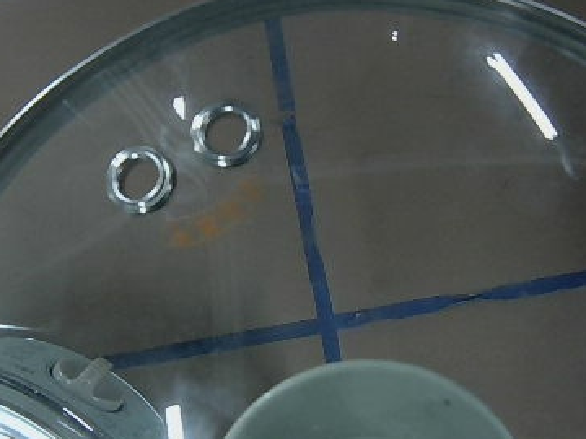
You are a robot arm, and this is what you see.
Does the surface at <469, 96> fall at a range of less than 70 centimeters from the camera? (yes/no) Yes.
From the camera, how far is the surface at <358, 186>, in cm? 46 centimeters.
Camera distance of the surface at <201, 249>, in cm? 46 centimeters.
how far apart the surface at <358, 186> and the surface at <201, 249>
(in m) 0.10 meters.
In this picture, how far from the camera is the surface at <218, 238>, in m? 0.46 meters.
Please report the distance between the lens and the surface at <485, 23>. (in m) 0.19 meters.
